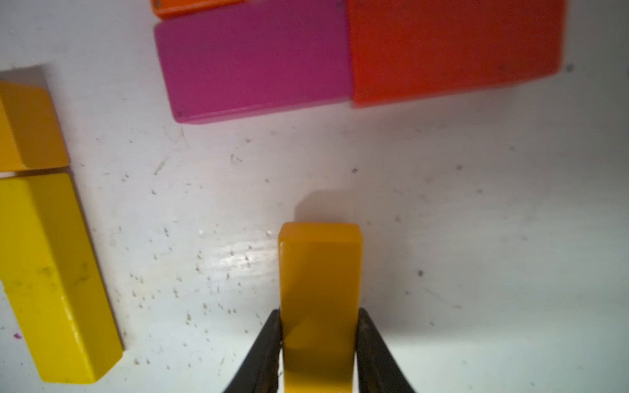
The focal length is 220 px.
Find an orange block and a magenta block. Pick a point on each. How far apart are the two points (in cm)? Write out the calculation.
Orange block: at (427, 48), depth ≈ 6.5 cm
Magenta block: at (256, 56), depth ≈ 7.0 cm
Difference in the image plane ≈ 5.1 cm
Depth difference = 7.0 − 6.5 = 0.5 cm
Straight-line distance = √(difference in the image plane² + depth difference²) = √(5.1² + 0.5²) = 5.1 cm
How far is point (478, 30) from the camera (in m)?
0.063
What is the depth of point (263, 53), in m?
0.069
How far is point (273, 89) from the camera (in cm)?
7.1
